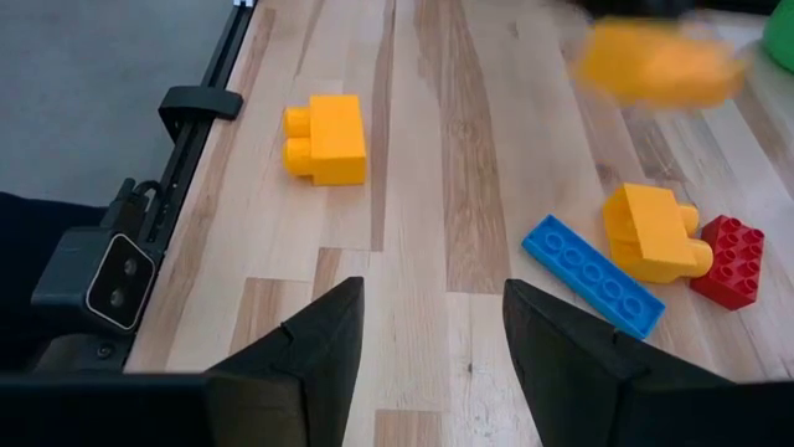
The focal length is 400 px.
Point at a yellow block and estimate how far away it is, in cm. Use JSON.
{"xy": [324, 128], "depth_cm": 29.1}
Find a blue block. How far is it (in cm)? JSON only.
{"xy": [633, 309], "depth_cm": 26.7}
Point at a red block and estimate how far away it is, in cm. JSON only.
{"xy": [726, 286], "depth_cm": 27.2}
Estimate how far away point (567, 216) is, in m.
0.31
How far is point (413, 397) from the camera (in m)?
0.23
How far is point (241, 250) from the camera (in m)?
0.27
